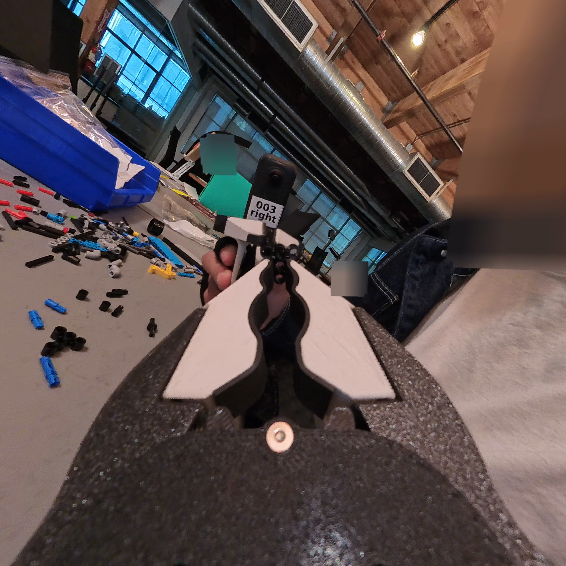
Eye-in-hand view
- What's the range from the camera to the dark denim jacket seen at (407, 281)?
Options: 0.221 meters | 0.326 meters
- 0.326 meters
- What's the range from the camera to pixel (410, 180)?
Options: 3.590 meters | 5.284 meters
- 3.590 meters
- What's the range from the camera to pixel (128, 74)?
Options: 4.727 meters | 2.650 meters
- 4.727 meters
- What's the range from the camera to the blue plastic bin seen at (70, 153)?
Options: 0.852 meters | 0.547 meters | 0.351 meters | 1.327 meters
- 0.351 meters
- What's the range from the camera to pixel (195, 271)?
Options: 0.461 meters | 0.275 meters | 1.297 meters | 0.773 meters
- 0.461 meters
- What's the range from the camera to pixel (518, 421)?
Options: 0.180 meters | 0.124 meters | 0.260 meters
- 0.180 meters
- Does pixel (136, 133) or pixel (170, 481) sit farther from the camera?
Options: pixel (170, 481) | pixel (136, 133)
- pixel (136, 133)
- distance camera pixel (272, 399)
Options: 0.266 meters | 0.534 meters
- 0.266 meters
